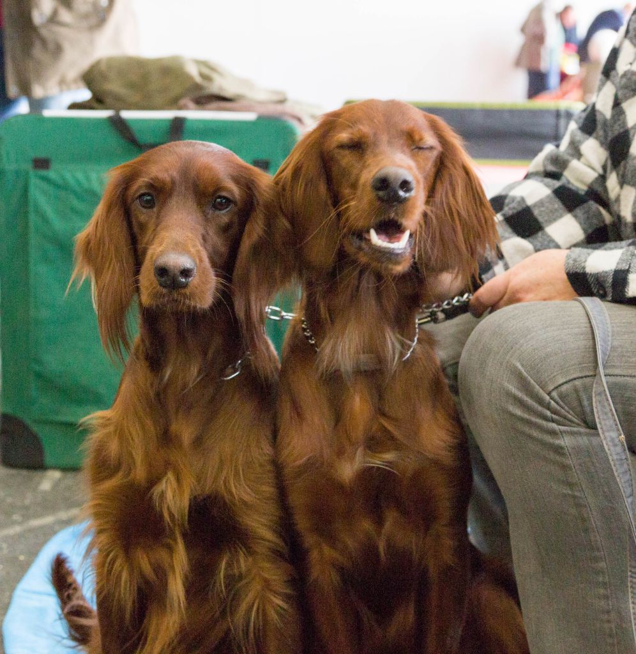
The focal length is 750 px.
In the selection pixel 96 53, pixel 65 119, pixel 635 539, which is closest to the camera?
pixel 635 539

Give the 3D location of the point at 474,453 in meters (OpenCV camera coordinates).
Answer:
(0.35, 0.28, 1.66)

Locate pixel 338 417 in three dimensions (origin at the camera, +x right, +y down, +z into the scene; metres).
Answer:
(0.03, 0.15, 1.26)

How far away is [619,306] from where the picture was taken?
1.17 m

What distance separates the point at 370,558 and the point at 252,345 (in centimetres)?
41

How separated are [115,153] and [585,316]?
1.57 m

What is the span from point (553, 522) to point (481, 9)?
18.5 ft

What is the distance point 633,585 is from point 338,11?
5.27 meters

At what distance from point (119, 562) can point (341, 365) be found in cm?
51

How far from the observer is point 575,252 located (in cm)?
128

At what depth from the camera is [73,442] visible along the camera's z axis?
2.44 m

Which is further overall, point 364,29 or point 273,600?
point 364,29

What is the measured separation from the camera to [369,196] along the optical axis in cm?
118

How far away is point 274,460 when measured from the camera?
130 centimetres

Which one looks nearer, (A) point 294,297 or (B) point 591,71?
(A) point 294,297

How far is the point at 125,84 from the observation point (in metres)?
2.39

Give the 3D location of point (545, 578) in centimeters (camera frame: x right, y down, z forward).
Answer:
(34, 38, 112)

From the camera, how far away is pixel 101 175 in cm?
221

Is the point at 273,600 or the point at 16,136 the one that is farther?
the point at 16,136

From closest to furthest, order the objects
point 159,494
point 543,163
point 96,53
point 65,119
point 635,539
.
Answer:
1. point 635,539
2. point 159,494
3. point 543,163
4. point 65,119
5. point 96,53

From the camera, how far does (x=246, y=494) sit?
1260 millimetres

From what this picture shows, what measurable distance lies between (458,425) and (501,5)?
18.0 feet

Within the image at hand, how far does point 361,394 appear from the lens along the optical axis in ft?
4.15
